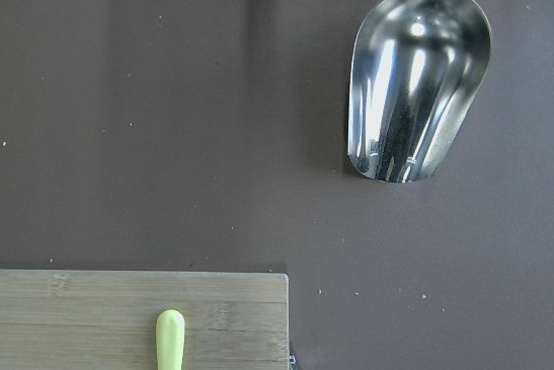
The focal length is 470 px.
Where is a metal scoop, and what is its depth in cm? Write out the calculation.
Location: (422, 50)
Endpoints: (362, 24), (479, 81)
Apparent size = sqrt((479 - 362)^2 + (81 - 24)^2) = 130 px
Real size ≈ 9.6 cm
Distance = focal length * real size / apparent size = 470 * 9.6 / 130 = 34.7 cm
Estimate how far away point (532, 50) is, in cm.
37.4
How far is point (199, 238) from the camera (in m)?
0.390
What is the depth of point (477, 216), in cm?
37.0
